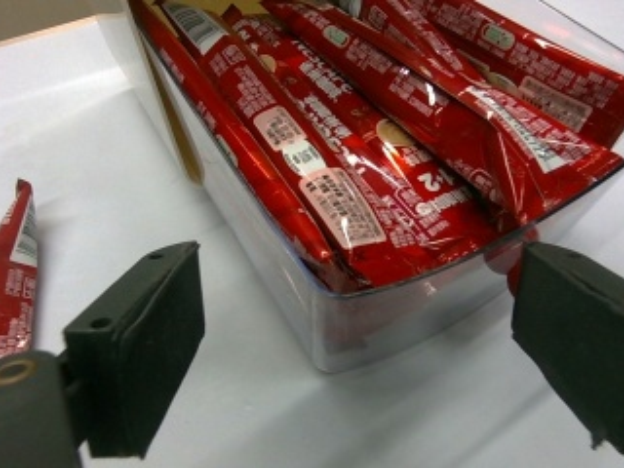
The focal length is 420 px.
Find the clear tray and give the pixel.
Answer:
(420,316)

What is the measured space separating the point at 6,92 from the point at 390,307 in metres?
0.324

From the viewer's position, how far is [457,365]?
0.431ft

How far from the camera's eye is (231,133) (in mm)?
114

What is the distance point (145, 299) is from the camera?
7.5 centimetres

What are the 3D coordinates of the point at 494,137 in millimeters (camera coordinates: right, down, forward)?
(49, -26, 113)

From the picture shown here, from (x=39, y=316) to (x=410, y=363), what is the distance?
0.450 feet

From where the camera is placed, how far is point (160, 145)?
0.233 m

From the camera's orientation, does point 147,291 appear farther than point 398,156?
No

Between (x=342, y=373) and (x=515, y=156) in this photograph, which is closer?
(x=515, y=156)

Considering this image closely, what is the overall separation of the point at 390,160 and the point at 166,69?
7.6 centimetres

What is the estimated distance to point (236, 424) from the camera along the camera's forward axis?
126 mm

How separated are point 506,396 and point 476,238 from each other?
4.8 cm

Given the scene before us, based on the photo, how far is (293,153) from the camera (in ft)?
0.385

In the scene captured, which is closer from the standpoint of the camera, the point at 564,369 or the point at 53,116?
the point at 564,369

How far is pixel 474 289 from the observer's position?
11.9 centimetres

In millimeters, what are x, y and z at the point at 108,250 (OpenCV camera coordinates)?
(-86, 7, 182)

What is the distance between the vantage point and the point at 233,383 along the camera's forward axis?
13.5cm
